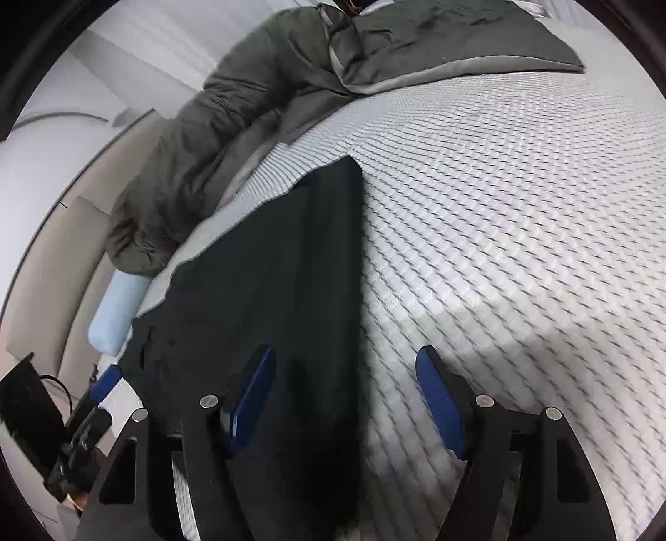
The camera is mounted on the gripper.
A string stretched from the spot at pixel column 256, row 120 to the spot at pixel column 419, row 304 would measure 69.7 centimetres.
From the lens, the spot at pixel column 419, row 304 is about 14.0 centimetres away.
The z-distance from the camera to the spot at pixel column 313, row 294 is 17.0 centimetres.
The image puts the spot at pixel column 256, row 120 at a depth of 58.0 centimetres.
From the viewpoint of this photo, the spot at pixel column 154, row 224 is 60.0 centimetres away.
The spot at pixel column 313, row 294 lies at a distance from the spot at pixel column 289, row 351 of about 4.1 centimetres.
